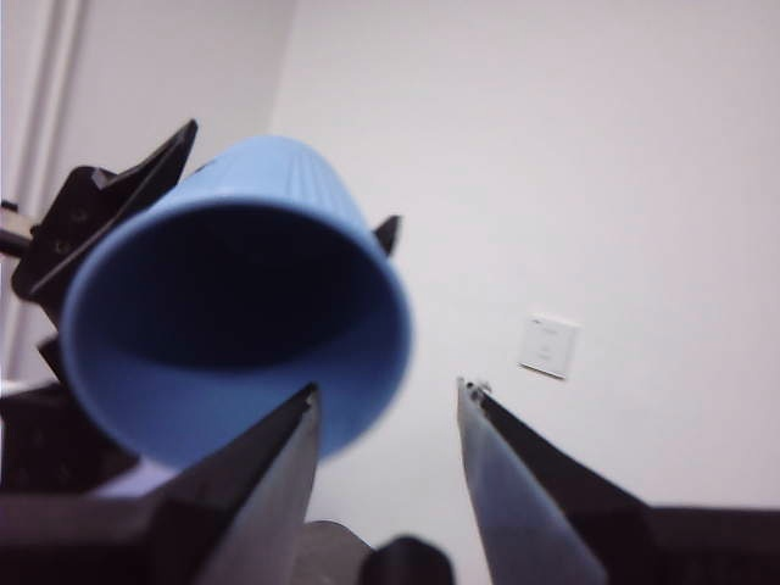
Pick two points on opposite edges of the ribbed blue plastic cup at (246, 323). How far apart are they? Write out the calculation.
Physical size ~ 7.0 cm
Edges: (98, 422), (374, 239)
Size in the image = sqrt((374 - 98)**2 + (422 - 239)**2) = 331 px
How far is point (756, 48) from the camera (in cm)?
76.0
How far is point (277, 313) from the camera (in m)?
0.194
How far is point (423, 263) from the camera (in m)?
1.083
